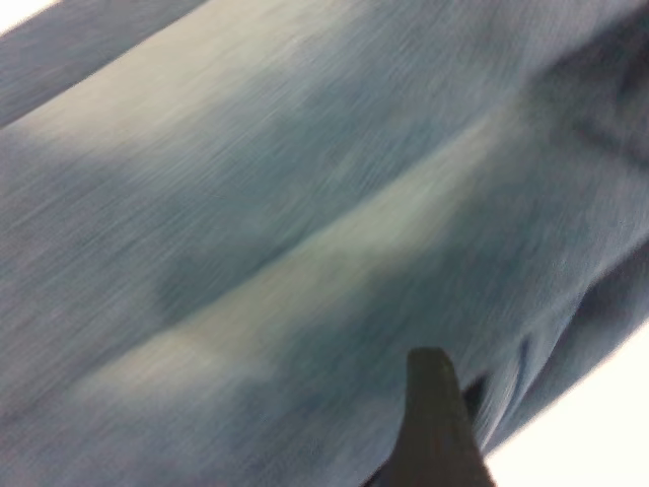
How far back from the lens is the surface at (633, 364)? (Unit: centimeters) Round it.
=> 19
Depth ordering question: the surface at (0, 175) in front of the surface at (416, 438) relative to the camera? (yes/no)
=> no
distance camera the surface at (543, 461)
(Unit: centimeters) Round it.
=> 18
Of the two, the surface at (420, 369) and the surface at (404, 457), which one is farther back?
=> surface at (420, 369)
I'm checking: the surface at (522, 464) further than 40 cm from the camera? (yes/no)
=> no
